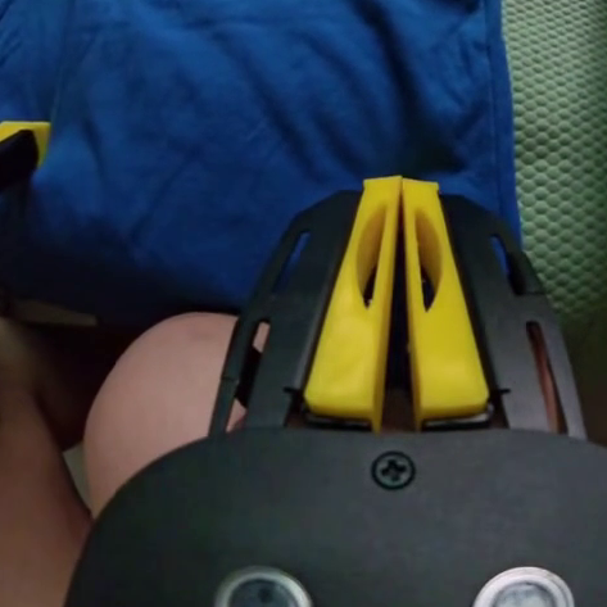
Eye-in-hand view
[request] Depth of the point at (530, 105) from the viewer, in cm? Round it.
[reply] That's 17 cm.
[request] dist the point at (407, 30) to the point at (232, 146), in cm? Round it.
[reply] Roughly 14 cm.
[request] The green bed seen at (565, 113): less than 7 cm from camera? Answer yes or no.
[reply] No.
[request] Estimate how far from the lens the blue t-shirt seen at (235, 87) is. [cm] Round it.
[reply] Maybe 20 cm.
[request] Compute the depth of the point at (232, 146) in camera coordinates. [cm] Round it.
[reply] It's roughly 21 cm from the lens.
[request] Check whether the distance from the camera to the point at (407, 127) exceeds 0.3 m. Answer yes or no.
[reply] No.
